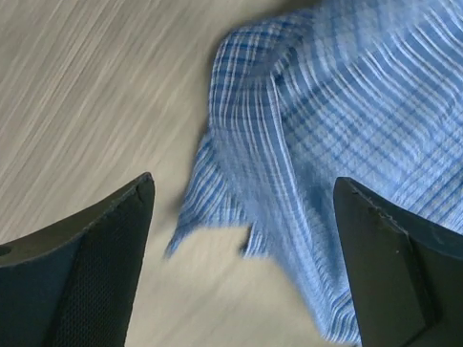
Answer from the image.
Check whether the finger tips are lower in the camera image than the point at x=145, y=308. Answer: No
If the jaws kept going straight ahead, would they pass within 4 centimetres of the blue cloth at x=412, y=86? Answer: No
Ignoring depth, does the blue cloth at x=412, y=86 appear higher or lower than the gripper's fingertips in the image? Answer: Higher
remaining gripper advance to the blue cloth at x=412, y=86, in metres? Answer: 0.075 metres
